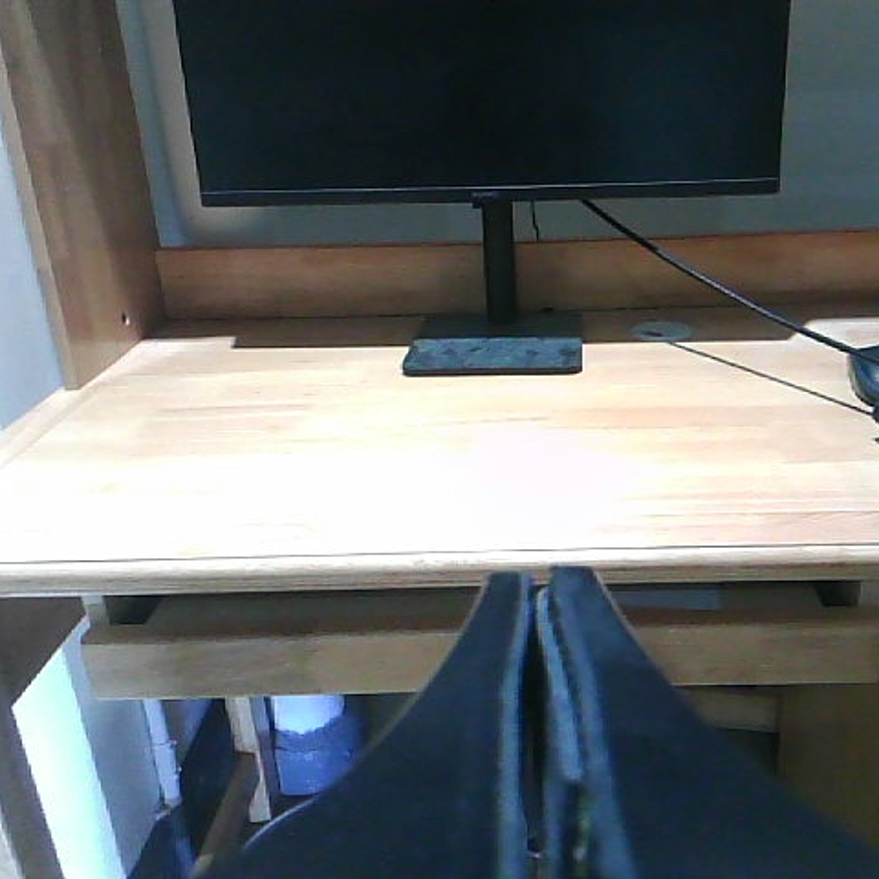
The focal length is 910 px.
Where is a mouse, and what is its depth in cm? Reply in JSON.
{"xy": [874, 383], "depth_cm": 76.2}
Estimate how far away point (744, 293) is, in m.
1.04
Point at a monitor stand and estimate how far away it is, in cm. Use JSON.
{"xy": [495, 343], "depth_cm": 91.6}
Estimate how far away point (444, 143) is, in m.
0.83
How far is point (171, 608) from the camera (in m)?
0.61
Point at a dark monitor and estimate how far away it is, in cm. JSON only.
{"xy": [488, 105], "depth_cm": 81.4}
